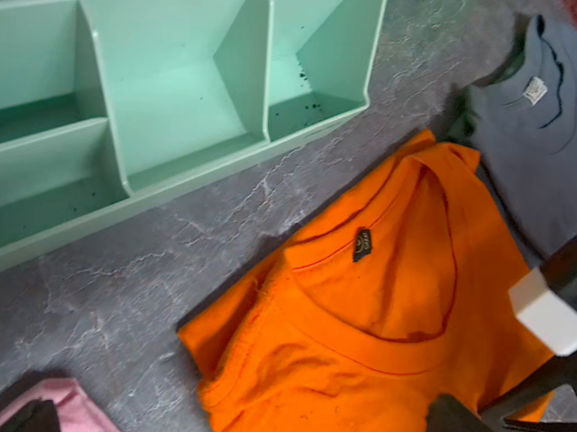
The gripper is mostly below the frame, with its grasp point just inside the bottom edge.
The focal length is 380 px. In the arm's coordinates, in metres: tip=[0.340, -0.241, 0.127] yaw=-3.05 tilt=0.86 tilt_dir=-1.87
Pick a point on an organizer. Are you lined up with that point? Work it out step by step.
Organizer: at (98, 119)
Going straight down, the gripper lands at: (149, 369)
Offset right in the picture ~ -0.039 m
Offset up in the picture ~ 0.092 m
Picture right, in the arm's axes = (cos(yaw), sin(yaw)) = (cos(-3.05), sin(-3.05)) = (-0.996, -0.091)
Picture up, in the arm's axes = (-sin(yaw), cos(yaw)) = (0.091, -0.996)
Move = offset right * picture right + offset up * picture up = -0.039 * (-0.996, -0.091) + 0.092 * (0.091, -0.996) = (0.047, -0.088) m
New position = tip + move = (0.340, -0.241) + (0.047, -0.088) = (0.387, -0.329) m
Distance to move = sqrt(0.047**2 + (-0.088)**2) = 0.100 m
Lined up (within 0.02 m)? 0.100 >= 0.02, so no
